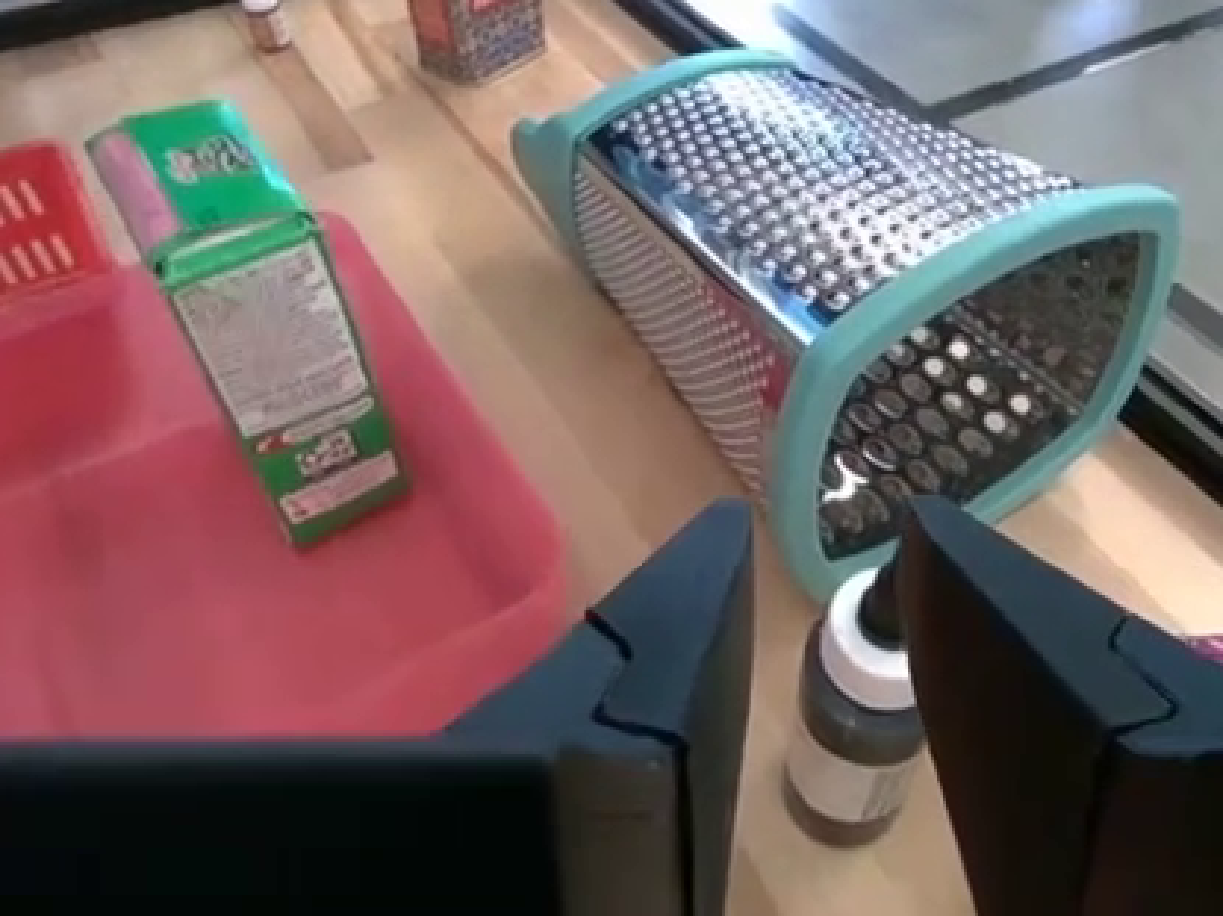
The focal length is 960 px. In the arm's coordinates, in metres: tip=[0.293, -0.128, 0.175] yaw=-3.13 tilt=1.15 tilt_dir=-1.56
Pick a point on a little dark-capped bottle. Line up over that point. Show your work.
Little dark-capped bottle: at (853, 714)
Going straight down, the gripper lands: below the image
Gap right in the image ~ 0.011 m
Gap up in the image ~ 0.034 m
Image right, in the arm's axes = (cos(yaw), sin(yaw)) = (cos(-3.13), sin(-3.13)) = (-1.000, -0.012)
Image up, in the arm's axes = (-sin(yaw), cos(yaw)) = (0.012, -1.000)
Move = gap right * image right + gap up * image up = 0.011 * (-1.000, -0.012) + 0.034 * (0.012, -1.000) = (-0.011, -0.034) m
Target = tip + move = (0.293, -0.128) + (-0.011, -0.034) = (0.282, -0.162) m
Distance to move = sqrt((-0.011)**2 + (-0.034)**2) = 0.036 m
Already lined up (within 0.02 m)? 0.036 >= 0.02, so no
